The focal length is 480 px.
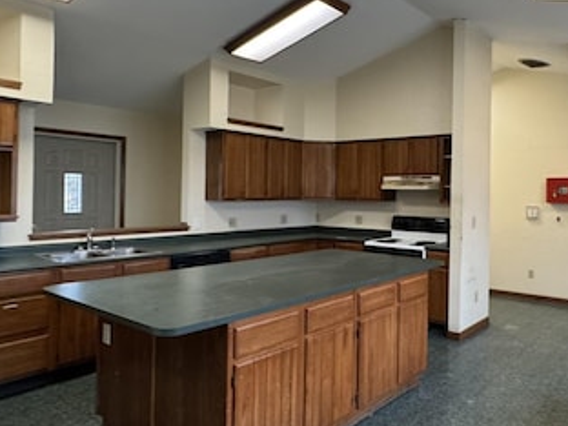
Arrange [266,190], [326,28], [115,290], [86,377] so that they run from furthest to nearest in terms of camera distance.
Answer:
1. [266,190]
2. [326,28]
3. [86,377]
4. [115,290]

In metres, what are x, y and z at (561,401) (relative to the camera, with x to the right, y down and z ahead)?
(1.94, 1.32, 3.07)

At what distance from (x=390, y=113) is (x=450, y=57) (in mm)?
959

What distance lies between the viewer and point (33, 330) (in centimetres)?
374

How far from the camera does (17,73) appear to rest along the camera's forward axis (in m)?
3.93

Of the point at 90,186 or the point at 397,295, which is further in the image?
the point at 90,186

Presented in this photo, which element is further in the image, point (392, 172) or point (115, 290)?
point (392, 172)

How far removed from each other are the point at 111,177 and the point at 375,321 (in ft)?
13.4

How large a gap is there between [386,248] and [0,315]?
10.8 ft

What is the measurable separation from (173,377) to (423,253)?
2.92m

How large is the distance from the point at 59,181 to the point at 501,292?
560 cm

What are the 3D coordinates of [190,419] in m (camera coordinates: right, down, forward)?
(-0.41, 0.98, 2.46)

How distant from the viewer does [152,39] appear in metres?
4.58

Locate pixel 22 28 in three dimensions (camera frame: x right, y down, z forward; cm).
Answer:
(-184, -137, 391)

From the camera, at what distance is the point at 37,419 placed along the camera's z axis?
3341mm

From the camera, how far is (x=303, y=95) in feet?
19.9

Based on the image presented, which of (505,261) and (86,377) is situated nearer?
(86,377)

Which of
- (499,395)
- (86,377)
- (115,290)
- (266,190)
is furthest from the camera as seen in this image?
(266,190)

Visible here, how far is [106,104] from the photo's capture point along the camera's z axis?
580cm

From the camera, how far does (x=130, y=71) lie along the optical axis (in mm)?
5119

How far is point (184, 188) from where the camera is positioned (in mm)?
5382

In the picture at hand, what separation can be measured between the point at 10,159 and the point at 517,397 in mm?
4158

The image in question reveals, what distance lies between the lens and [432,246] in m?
4.89
